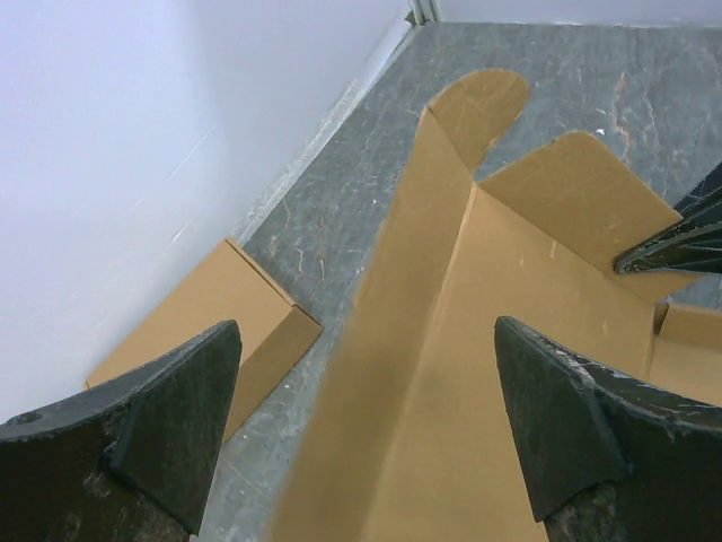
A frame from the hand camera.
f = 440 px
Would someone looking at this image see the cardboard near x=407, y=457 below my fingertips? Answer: yes
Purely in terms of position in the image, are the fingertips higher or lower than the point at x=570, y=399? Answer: higher
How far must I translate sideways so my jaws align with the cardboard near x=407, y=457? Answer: right 2.0 cm
